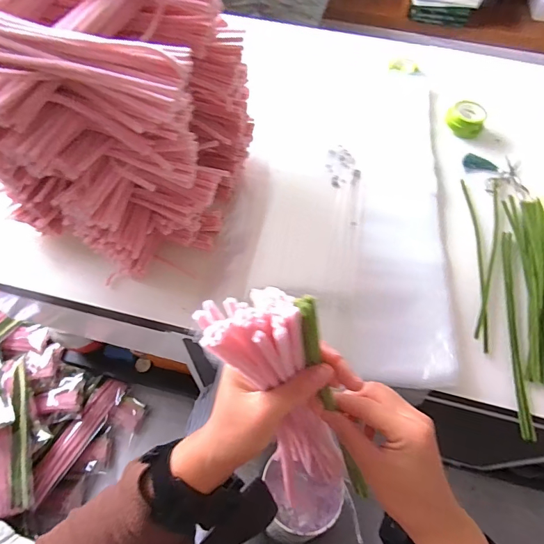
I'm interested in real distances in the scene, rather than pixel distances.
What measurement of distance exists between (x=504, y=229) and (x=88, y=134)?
58.9 cm

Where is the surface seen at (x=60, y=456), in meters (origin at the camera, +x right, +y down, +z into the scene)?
(-0.469, 0.407, 0.871)

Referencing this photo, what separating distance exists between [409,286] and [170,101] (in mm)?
380

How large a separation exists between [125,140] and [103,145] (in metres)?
0.043

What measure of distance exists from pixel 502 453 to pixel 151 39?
1.056 meters

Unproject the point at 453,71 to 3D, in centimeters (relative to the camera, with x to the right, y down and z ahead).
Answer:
(37.3, -41.3, 81.0)

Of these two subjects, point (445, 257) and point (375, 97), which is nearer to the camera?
point (445, 257)

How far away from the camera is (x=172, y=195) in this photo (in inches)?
18.95

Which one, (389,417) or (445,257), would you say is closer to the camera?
(389,417)

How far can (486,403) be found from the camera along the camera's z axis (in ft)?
1.545

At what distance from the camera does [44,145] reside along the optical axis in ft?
1.245

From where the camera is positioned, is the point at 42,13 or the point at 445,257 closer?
the point at 42,13

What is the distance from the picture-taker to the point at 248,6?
1.622 metres

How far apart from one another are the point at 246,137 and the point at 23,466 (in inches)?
30.61

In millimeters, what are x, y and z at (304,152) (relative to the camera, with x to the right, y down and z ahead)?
(55, -204, 672)

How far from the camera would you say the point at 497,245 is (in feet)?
1.939

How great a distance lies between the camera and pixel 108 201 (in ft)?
1.445

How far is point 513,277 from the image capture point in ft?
1.832

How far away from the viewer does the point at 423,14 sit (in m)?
1.922

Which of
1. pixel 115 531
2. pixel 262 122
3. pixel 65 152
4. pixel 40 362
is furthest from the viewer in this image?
pixel 40 362

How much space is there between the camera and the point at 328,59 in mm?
804

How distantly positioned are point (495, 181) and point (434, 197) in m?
0.124

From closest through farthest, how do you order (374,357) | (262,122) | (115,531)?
(115,531)
(374,357)
(262,122)
